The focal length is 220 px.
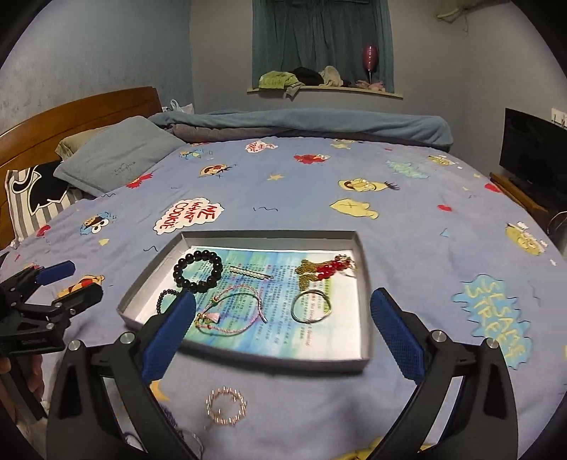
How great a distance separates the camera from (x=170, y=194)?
0.57 metres

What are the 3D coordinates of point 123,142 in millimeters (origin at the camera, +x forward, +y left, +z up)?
(812, 782, 446)

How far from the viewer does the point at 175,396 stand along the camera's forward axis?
0.495 feet

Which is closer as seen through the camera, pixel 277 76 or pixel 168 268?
pixel 168 268

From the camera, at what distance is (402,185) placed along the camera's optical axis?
0.51 meters

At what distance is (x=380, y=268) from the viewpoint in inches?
11.03

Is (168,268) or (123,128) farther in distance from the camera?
(123,128)

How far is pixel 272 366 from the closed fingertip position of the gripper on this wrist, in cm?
10.0

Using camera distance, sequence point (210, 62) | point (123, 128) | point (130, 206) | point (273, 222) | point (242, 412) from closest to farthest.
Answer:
1. point (242, 412)
2. point (273, 222)
3. point (130, 206)
4. point (123, 128)
5. point (210, 62)

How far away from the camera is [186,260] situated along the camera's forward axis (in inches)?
12.85

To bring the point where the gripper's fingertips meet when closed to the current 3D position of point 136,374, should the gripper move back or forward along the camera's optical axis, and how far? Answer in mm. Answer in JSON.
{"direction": "back", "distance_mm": 84}

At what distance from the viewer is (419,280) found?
251mm

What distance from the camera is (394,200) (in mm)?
444

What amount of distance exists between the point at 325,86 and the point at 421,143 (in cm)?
141.1

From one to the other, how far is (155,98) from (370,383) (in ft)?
6.87

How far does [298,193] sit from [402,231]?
0.825ft

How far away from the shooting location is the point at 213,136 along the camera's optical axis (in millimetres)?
1110

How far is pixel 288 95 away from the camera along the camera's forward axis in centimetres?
193.4

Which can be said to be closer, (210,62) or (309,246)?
(309,246)

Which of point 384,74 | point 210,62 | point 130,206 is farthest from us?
point 210,62

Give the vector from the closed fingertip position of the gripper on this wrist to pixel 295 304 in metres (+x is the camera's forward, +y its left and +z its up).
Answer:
(0.119, -0.017, -0.049)

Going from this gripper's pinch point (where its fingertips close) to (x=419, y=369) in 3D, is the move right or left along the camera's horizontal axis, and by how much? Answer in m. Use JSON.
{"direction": "right", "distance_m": 0.047}

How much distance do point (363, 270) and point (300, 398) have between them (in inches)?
6.22

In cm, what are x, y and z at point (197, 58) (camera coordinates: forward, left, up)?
(175.7, 94.6, 197.8)

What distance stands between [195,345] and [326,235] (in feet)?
0.74

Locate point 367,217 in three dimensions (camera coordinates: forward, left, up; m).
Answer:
(0.397, -0.167, 0.029)

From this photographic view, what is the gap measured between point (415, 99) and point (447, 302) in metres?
2.37
